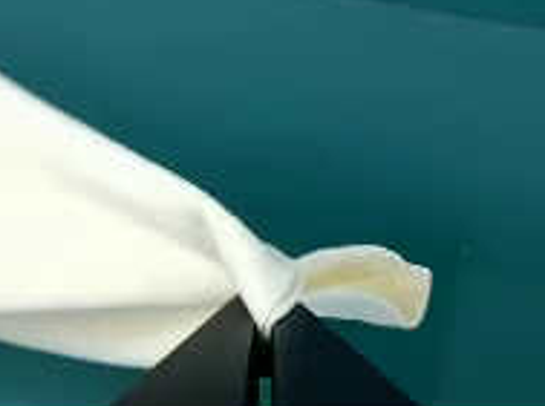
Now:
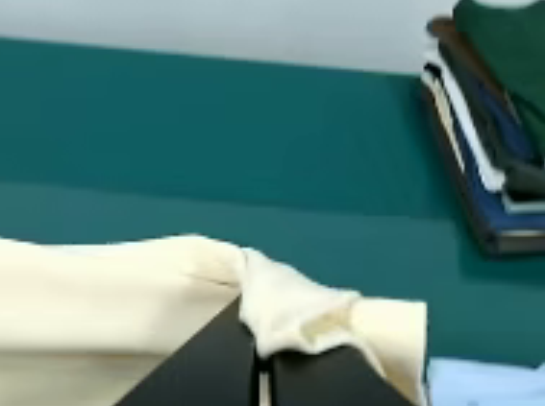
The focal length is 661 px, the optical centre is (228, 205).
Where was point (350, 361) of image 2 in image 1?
on the gripper
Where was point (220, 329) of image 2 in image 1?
on the gripper
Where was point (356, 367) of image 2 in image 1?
on the gripper
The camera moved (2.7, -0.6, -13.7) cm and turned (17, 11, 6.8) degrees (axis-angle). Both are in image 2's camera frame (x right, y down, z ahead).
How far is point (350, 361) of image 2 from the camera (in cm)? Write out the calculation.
In image 1: it moves with the camera, so can't triangulate
Depth by eye ~ 12.5 cm
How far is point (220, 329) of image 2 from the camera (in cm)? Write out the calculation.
In image 1: it moves with the camera, so can't triangulate
Depth by eye ~ 13.9 cm
